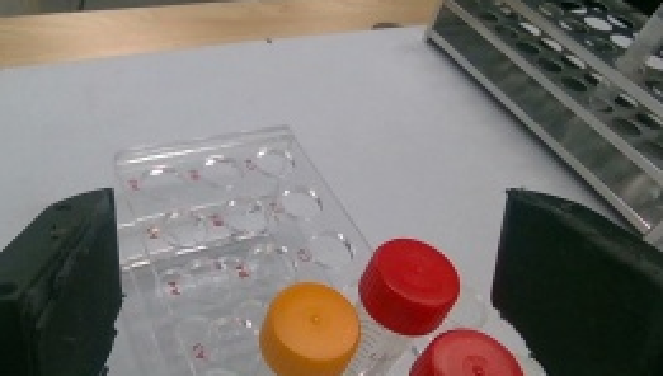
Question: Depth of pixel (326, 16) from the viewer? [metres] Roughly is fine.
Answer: around 0.53 metres

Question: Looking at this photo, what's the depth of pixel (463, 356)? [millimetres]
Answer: around 115 millimetres

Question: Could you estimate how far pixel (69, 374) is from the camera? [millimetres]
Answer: around 71 millimetres

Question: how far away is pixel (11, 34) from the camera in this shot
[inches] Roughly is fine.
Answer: around 16 inches

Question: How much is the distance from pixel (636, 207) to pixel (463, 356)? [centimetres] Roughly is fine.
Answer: around 30 centimetres

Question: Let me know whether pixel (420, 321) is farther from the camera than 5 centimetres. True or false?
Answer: true

